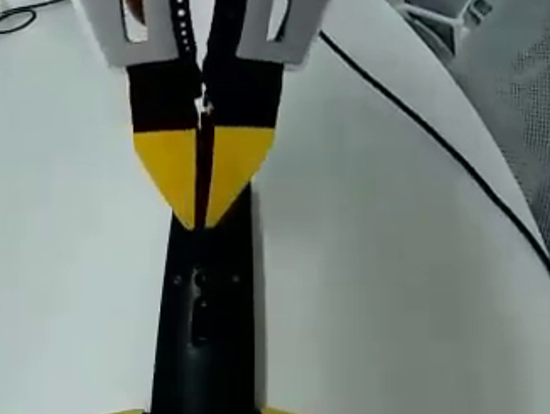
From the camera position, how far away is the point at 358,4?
17.01 inches

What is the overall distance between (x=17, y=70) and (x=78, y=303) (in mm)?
313

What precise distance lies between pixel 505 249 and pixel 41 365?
262mm

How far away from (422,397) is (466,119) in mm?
233

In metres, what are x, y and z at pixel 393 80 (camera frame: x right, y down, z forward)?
(0.111, -0.113, 0.296)

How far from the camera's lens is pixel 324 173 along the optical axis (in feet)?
0.70

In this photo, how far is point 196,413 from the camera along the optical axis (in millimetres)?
119

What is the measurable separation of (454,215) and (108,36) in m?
0.20

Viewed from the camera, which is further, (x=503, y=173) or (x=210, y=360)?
(x=503, y=173)

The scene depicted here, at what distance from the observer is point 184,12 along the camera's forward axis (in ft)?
0.33

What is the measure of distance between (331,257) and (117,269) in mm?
106

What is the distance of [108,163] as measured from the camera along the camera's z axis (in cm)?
20.5

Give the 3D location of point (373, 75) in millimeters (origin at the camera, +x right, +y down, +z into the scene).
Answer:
(92, -117, 297)

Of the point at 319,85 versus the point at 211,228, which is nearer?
the point at 211,228

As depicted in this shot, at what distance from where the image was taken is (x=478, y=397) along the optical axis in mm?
131

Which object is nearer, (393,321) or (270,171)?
(393,321)

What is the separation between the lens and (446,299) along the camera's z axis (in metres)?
0.16

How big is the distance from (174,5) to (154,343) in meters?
0.13

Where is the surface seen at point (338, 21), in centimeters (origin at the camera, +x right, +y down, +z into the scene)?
(8.3, -21.8, 37.9)

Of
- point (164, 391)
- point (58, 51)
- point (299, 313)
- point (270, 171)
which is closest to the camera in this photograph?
point (164, 391)

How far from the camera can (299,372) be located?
0.451 feet

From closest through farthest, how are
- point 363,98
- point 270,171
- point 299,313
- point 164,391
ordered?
point 164,391 → point 299,313 → point 270,171 → point 363,98

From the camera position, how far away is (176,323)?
5.57 inches
